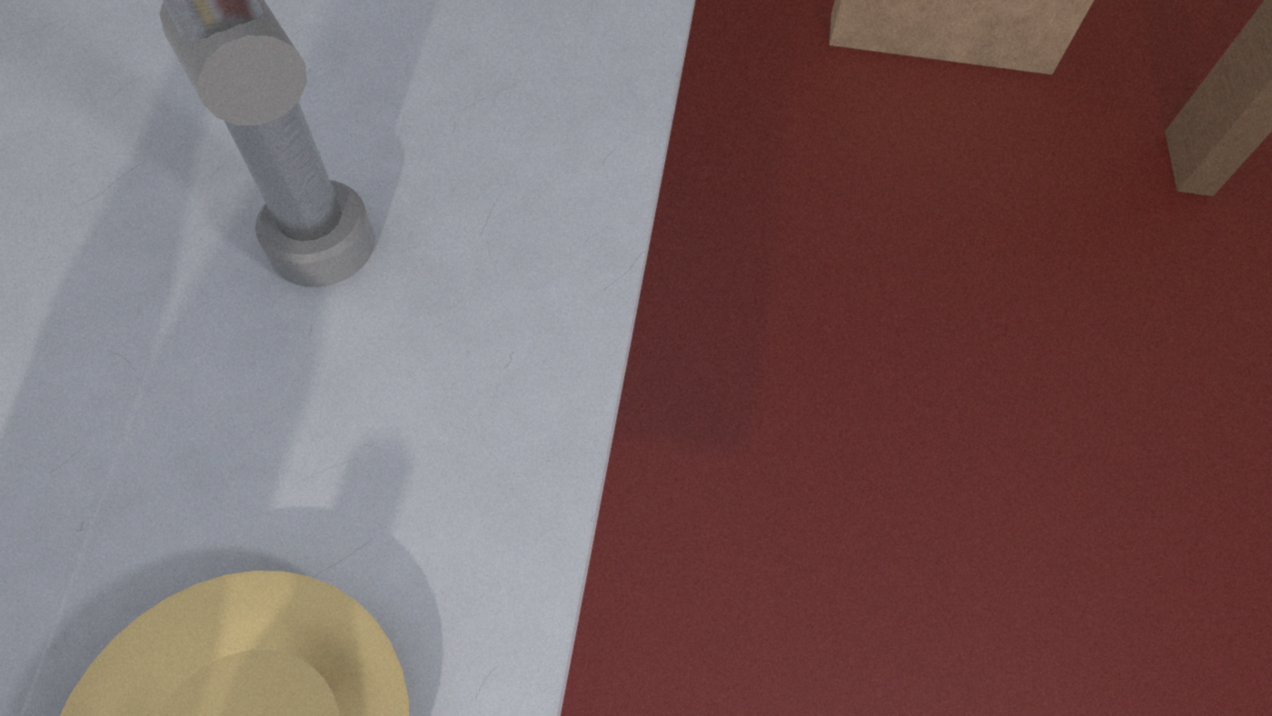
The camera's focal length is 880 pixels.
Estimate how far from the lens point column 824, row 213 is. About 5.6 feet
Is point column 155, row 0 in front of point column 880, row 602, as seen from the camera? Yes
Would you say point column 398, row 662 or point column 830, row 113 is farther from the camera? Point column 830, row 113
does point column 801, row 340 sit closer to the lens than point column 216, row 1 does No
